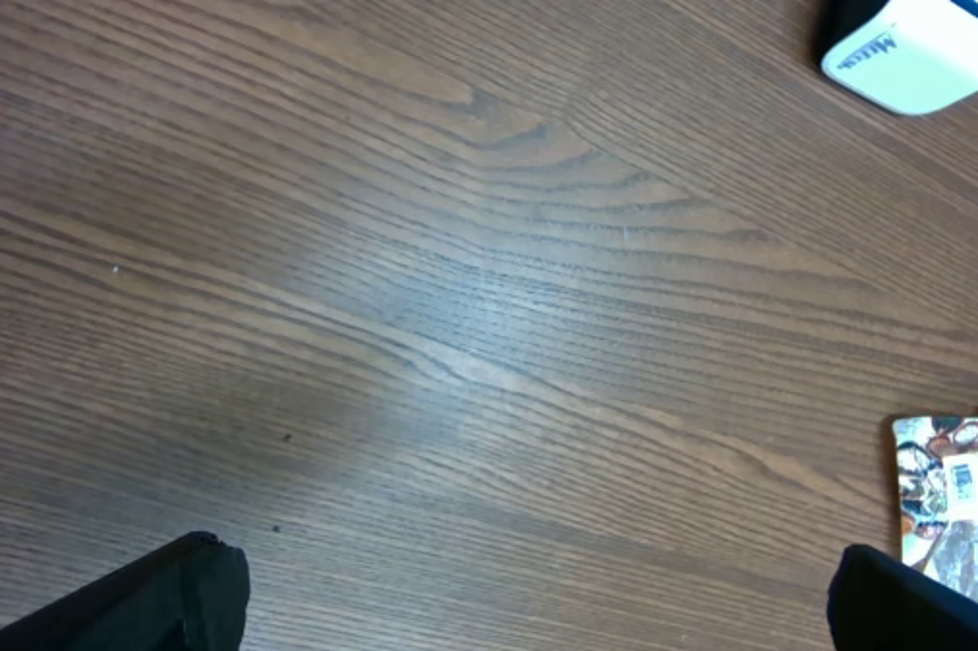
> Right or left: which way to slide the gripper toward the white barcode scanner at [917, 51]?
right
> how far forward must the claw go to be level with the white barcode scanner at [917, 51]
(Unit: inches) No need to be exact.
12
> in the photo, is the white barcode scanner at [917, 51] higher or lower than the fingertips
higher
